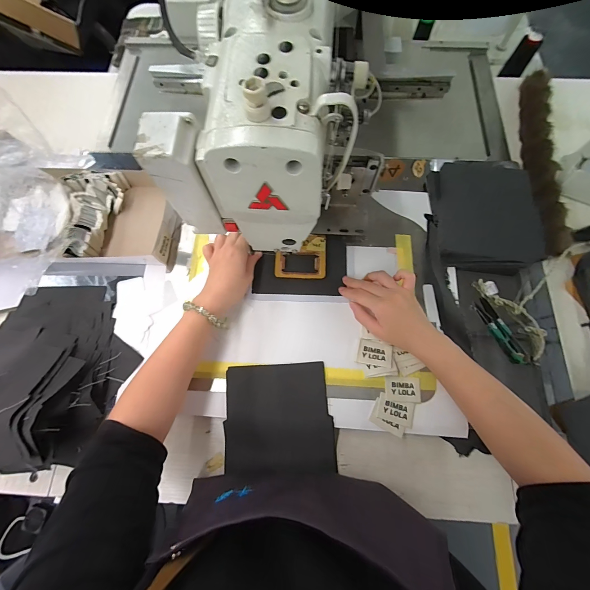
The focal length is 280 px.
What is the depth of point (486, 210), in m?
0.43
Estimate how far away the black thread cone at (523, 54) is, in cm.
65.3
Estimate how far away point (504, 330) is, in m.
0.41
